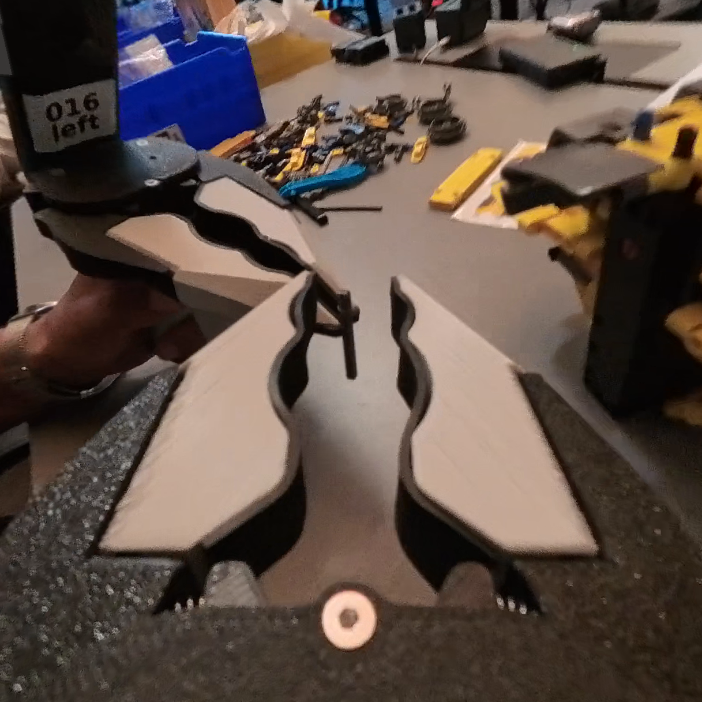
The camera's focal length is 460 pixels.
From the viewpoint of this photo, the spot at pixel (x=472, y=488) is 7.2 centimeters away.
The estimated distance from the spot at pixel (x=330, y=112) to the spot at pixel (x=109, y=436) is 59.8 centimeters.
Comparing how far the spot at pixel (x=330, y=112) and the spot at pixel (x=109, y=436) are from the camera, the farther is the spot at pixel (x=330, y=112).
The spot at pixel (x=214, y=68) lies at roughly 55.5 centimeters from the camera.
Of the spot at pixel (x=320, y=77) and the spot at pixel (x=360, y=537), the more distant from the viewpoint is the spot at pixel (x=320, y=77).
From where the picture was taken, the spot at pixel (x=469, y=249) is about 32.2 centimeters away.
